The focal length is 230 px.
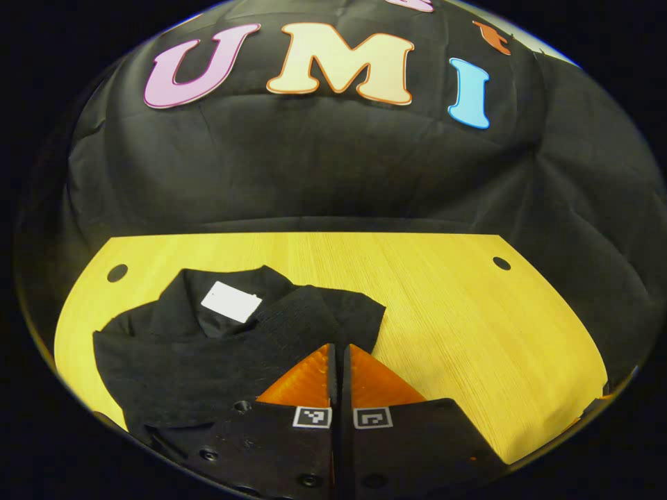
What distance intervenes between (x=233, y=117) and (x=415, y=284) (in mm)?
497

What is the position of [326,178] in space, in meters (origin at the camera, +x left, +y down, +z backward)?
(0.017, -0.179, -0.465)

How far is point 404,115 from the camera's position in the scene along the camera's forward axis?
0.403m

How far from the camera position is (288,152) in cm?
41.0

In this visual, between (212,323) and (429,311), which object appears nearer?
(212,323)

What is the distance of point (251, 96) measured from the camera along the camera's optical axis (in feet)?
1.036

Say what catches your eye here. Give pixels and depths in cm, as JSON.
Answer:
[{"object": "garment", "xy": [232, 347], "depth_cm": 20.0}, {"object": "creased black cloth wall", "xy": [317, 173], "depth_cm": 45.4}]

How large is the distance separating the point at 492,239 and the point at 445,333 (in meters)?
0.422

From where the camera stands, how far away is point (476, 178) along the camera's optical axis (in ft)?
1.749

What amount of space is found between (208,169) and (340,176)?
0.294 metres

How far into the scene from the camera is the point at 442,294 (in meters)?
0.307

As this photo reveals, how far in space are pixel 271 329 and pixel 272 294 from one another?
7.1cm

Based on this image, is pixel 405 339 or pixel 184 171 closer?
pixel 405 339

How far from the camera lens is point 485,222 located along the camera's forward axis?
2.085ft

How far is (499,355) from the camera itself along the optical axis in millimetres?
204

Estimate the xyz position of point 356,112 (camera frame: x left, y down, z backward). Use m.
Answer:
(-0.044, -0.333, -0.385)

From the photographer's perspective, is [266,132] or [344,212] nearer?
[266,132]

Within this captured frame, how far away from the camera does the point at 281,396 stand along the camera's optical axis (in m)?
0.073
